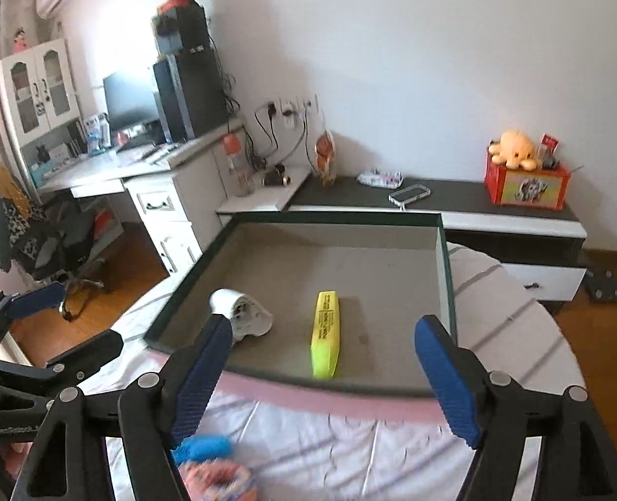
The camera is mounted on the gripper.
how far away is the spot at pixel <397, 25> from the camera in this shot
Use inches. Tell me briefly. Around 34.5 inches.
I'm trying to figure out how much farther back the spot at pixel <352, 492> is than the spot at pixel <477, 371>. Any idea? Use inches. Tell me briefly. by 3.8 inches
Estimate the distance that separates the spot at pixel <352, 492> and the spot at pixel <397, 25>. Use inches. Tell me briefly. approx 50.6 inches
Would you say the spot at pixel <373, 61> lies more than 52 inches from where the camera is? No.
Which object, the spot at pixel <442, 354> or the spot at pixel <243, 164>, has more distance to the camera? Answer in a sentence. The spot at pixel <243, 164> sits farther back.
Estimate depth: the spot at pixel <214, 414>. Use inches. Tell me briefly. Estimated at 9.5 inches.
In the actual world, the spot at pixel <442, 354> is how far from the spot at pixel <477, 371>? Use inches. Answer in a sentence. They're about 0.5 inches apart.
